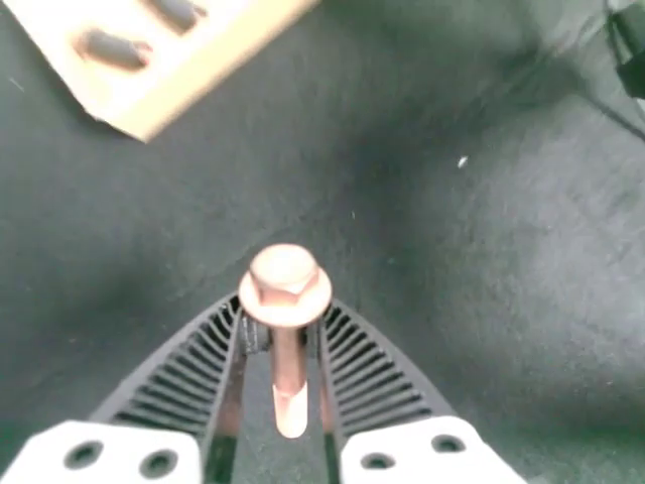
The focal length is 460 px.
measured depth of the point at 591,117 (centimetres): 24
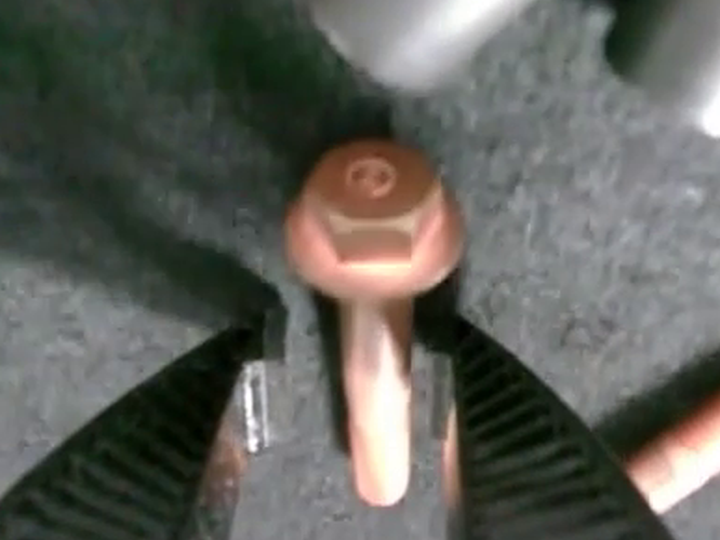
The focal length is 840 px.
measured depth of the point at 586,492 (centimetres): 9
